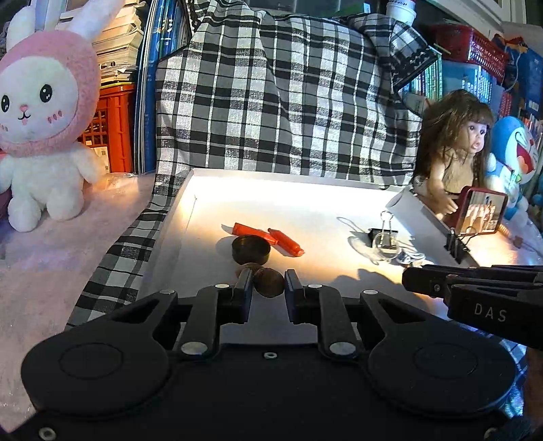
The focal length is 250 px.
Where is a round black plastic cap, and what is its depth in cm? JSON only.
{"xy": [247, 248], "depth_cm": 21.8}
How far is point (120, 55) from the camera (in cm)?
24.3
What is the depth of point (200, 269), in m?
0.199
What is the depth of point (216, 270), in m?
0.201
